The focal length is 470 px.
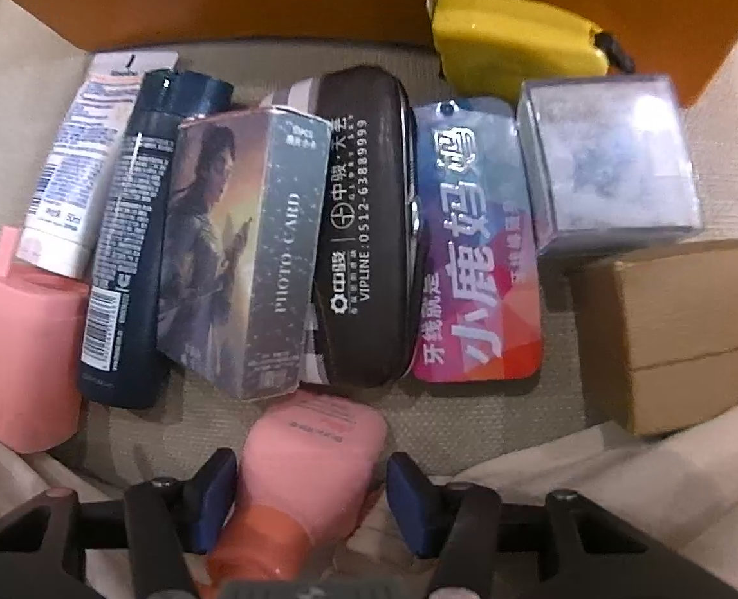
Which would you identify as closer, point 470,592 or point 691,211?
point 470,592

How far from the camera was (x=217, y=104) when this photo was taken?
0.17m

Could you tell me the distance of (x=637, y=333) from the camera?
113 millimetres

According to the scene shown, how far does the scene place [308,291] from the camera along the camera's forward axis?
5.74 inches

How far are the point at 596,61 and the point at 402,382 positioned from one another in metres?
0.13

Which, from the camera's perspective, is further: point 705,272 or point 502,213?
point 502,213

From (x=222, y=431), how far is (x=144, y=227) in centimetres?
8.2

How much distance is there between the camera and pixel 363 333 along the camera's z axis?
145mm

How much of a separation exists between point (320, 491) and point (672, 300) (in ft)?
0.35

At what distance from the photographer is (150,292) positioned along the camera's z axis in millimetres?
157

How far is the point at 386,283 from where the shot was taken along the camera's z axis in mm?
143

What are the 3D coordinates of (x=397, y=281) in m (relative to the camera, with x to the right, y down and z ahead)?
(0.009, -0.005, 0.143)

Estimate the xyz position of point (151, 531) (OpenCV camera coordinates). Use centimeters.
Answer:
(-3.7, 3.9, 6.9)

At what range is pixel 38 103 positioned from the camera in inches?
8.85

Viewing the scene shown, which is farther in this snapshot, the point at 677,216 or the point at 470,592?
the point at 677,216

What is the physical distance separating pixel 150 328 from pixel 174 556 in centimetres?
11.2

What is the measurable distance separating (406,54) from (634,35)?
91 mm

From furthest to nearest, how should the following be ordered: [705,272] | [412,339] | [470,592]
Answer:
1. [412,339]
2. [705,272]
3. [470,592]

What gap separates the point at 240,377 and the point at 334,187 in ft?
0.21

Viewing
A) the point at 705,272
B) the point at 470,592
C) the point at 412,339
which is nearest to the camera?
the point at 470,592

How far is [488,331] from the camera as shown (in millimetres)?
153

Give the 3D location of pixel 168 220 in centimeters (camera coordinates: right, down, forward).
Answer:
(-6.8, -2.9, 15.6)

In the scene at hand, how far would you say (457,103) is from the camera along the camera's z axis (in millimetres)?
158
